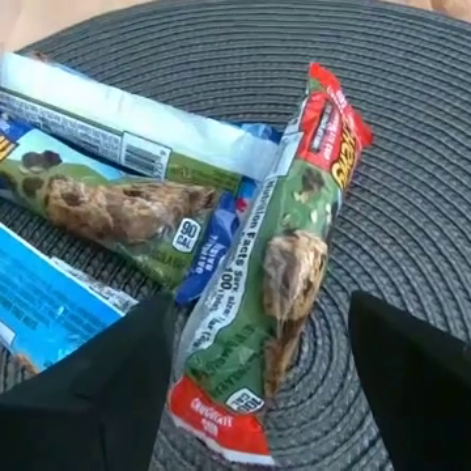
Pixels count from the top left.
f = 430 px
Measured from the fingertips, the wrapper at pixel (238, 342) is 11 millimetres away.
